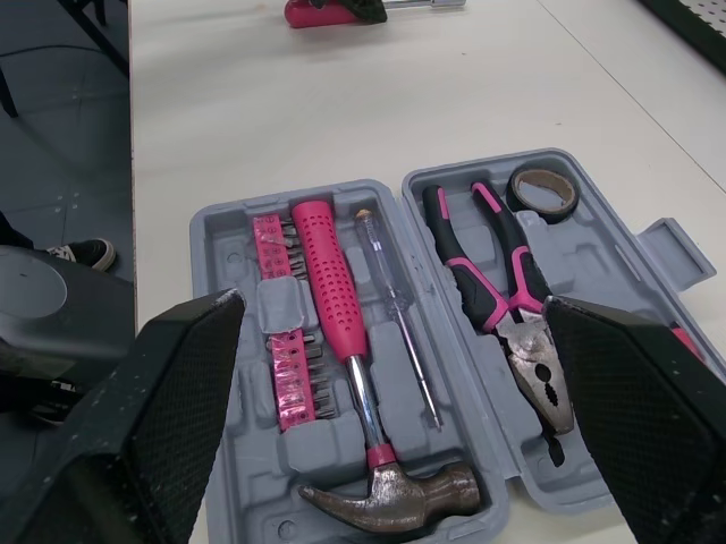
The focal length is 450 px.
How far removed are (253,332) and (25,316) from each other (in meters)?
0.197

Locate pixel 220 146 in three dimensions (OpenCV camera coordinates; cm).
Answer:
(-10.6, -9.5, 32.6)

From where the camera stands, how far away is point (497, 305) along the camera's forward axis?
0.760ft

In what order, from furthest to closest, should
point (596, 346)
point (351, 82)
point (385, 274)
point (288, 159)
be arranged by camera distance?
point (351, 82), point (288, 159), point (385, 274), point (596, 346)

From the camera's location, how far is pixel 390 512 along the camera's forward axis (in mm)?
181

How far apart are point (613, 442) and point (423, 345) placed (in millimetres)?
147

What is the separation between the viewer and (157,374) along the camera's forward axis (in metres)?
0.063

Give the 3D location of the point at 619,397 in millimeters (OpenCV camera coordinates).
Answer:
(43, 20, 74)

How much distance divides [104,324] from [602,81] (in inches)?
18.31

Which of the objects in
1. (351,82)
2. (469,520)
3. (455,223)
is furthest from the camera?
(351,82)

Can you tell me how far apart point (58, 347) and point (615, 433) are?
0.371 m

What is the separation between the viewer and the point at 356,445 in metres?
0.197

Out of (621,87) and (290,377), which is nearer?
(290,377)

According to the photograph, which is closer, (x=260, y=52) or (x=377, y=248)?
(x=377, y=248)

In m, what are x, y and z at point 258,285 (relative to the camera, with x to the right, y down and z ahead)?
(-0.057, 0.005, 0.239)

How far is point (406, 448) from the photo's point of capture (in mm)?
197

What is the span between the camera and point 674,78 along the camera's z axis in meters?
0.381

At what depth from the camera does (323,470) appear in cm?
19.1

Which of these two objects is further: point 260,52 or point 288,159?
point 260,52

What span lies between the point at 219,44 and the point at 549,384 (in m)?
0.387

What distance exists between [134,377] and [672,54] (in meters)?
0.509

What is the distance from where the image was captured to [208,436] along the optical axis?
79mm

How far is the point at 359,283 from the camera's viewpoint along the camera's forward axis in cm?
24.8
